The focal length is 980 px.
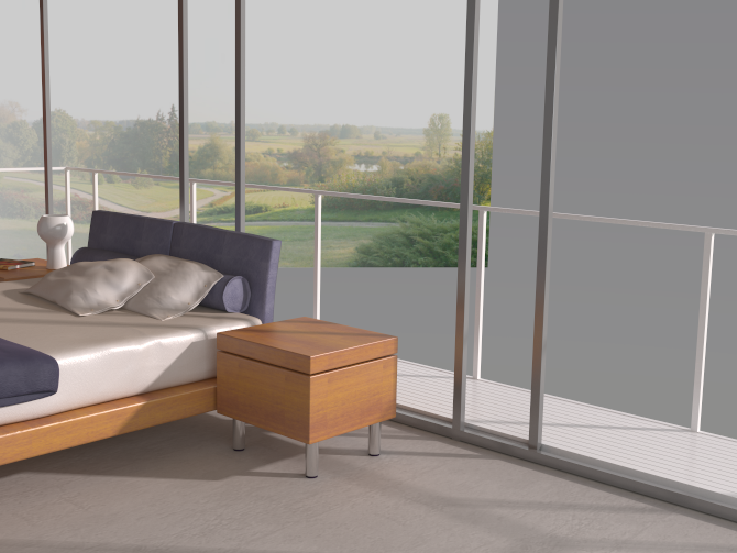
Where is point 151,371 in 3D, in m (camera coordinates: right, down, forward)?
(-0.97, 0.42, 4.40)

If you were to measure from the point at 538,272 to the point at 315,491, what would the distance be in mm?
1394

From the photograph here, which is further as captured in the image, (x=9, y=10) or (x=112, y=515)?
(x=9, y=10)

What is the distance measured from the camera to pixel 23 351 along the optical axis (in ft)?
13.2

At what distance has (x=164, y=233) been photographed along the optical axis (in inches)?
219

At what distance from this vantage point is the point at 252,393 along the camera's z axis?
4396 millimetres

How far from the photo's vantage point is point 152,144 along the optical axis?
24.5 metres

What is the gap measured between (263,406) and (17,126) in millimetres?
21647

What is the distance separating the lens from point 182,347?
178 inches

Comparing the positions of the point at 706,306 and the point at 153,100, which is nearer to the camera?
the point at 706,306

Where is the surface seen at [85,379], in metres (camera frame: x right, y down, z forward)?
(-1.20, 0.44, 4.16)

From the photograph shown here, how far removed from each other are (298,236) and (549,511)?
70.9 feet

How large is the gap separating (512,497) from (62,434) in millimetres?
1883

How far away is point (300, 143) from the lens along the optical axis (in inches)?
981

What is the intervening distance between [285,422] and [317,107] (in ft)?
69.5

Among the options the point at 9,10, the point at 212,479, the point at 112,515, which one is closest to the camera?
the point at 112,515

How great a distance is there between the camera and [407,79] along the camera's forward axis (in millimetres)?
25020

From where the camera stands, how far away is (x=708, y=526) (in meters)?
3.84

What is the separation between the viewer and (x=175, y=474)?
430 cm

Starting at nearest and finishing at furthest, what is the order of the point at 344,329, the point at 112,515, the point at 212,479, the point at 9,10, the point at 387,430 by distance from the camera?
the point at 112,515
the point at 212,479
the point at 344,329
the point at 387,430
the point at 9,10

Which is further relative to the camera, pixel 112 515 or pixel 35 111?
pixel 35 111

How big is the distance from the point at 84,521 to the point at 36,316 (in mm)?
1362

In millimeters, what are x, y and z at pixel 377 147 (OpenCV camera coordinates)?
(244, -3333, 25217)
